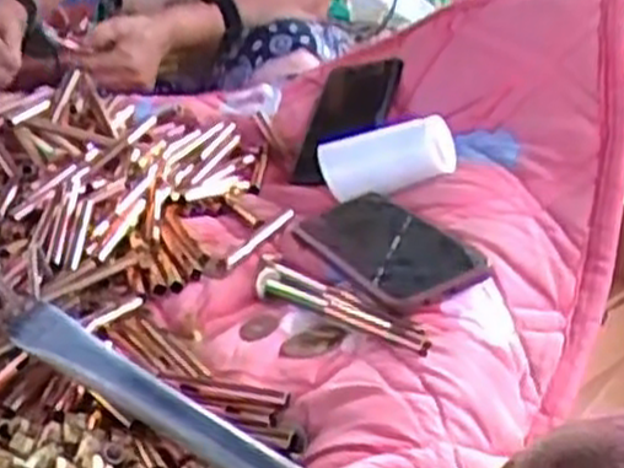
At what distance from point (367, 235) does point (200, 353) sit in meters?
0.147

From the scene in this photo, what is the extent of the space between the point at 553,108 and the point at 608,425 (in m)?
0.413

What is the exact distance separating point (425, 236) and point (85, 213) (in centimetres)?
26.0

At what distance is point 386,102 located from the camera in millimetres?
965

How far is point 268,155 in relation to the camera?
0.866 m

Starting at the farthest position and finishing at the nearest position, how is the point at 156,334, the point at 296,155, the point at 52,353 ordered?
the point at 296,155, the point at 156,334, the point at 52,353

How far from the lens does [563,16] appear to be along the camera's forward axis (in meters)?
0.828

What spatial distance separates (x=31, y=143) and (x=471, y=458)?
0.482 meters

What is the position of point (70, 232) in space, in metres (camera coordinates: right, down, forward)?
(-0.180, -0.001, 0.707)

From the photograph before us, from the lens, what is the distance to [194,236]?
29.06 inches

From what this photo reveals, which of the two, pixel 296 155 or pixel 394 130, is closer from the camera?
pixel 394 130

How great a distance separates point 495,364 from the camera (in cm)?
60.0

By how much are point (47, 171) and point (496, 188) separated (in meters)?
0.365

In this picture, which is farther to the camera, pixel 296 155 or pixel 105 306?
pixel 296 155

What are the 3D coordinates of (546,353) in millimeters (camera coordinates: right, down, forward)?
(150, 77, 636)

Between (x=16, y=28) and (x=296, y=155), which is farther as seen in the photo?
(x=16, y=28)

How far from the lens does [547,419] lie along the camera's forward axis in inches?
23.68

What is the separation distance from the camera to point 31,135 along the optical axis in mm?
825

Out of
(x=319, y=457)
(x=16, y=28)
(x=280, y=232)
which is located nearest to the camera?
(x=319, y=457)

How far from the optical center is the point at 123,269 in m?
0.688

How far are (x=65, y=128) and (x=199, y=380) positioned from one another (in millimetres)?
336

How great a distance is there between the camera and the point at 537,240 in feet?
2.277

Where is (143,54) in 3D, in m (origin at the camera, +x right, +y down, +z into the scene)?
(-0.187, -0.199, 1.062)
